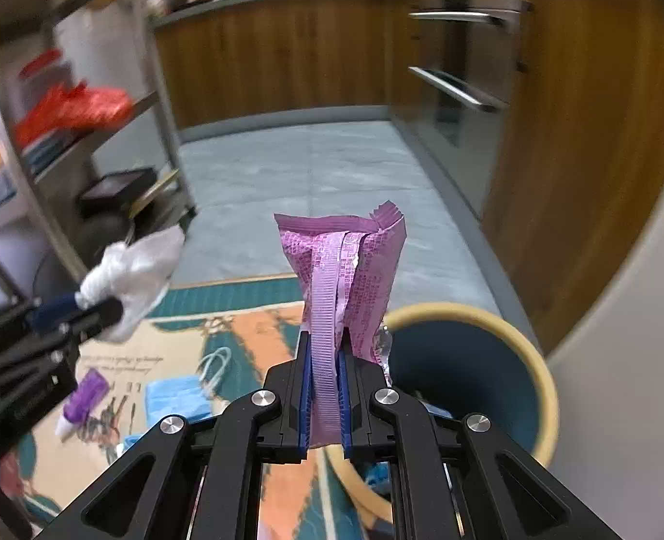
Question: Distance of the point at [367, 282] from the lens?
Answer: Depth: 117mm.

Question: Roughly how far is the point at [352, 174] from the point at [389, 174] in the actual scene?
Answer: 142mm

Question: How far back is the point at [389, 174] relative to the point at [202, 454], as seen by the camera?
Answer: That's about 1000mm.

Question: Camera-wise, the point at [410, 224] or the point at [352, 174], which is closer?
Answer: The point at [410, 224], I think.

Question: From where this photo was taken, how far away is the point at [298, 243]?
Answer: Somewhere near 125mm.

Question: Taking depth into account, what's the distance between the point at [202, 454] and the point at [367, 282]?
Answer: roughly 85mm

Question: So how far away from us is the point at [329, 92] in this picture?
Answer: The depth is 1358mm.

Question: In three-dimensional space, how far apart are the point at [329, 92] and the point at [298, 243]?
Answer: It comes to 1532mm.

